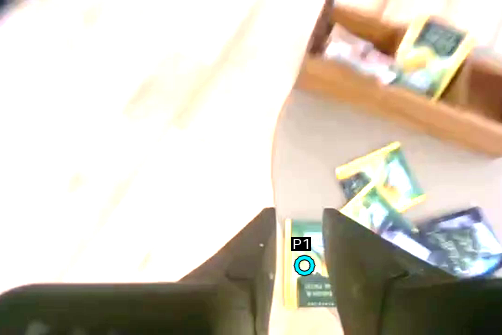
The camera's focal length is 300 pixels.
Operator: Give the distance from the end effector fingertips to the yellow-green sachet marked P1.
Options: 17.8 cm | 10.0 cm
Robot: 17.8 cm
